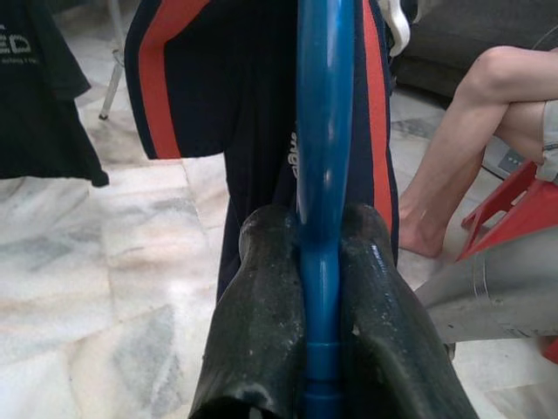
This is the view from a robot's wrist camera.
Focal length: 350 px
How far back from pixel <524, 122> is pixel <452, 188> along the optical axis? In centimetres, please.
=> I'd say 18.0 cm.
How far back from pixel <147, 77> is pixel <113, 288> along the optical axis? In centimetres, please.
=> I'd say 73.7 cm.
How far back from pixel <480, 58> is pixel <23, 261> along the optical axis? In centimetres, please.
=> I'd say 22.4 cm.
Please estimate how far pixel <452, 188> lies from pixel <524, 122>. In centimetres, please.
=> Best guess: 23.0 cm.
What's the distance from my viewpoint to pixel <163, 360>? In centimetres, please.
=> Around 83.3 cm.
